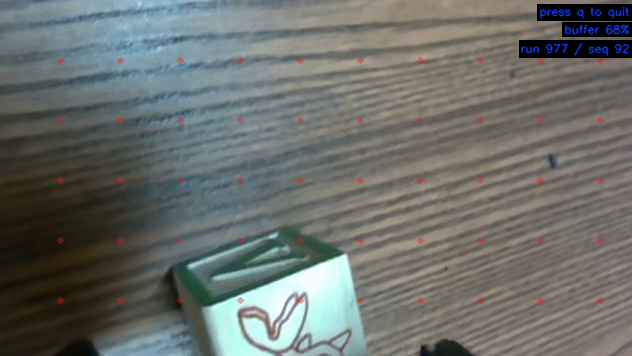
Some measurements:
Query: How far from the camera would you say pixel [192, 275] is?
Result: 9.9 centimeters
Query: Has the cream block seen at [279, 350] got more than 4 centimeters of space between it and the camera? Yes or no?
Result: yes
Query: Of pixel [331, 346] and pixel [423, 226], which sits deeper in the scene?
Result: pixel [423, 226]
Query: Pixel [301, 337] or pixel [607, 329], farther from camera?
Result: pixel [607, 329]
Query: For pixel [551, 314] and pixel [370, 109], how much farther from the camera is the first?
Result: 3.8 centimeters
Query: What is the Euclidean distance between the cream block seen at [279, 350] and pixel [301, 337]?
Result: 0.5 centimeters
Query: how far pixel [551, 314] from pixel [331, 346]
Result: 10.3 centimeters
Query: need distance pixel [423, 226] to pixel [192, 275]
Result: 6.8 centimeters
